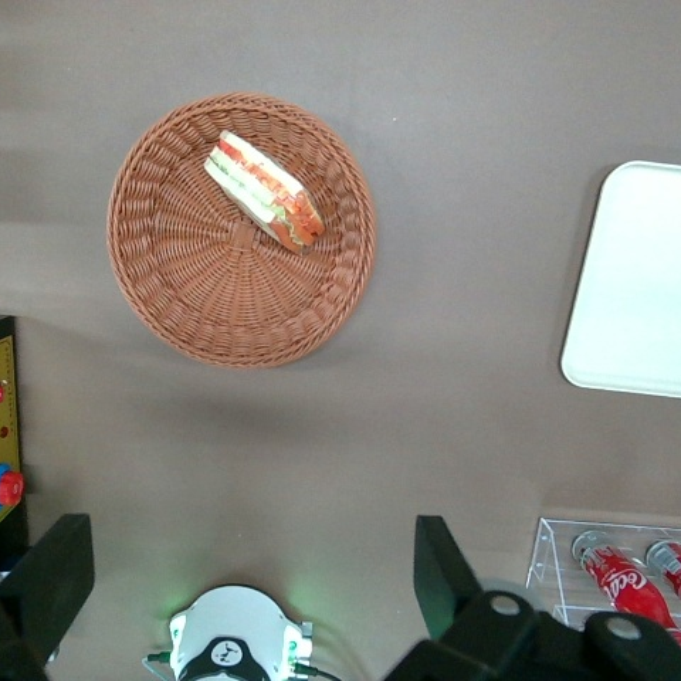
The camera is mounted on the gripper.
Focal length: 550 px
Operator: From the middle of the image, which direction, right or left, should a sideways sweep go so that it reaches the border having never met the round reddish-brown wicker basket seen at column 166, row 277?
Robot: Right.
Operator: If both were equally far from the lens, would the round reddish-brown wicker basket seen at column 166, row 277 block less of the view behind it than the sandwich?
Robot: No.
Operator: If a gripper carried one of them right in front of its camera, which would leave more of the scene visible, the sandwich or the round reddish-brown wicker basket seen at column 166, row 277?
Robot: The sandwich.
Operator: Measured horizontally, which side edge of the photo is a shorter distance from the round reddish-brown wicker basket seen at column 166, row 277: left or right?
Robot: Left.
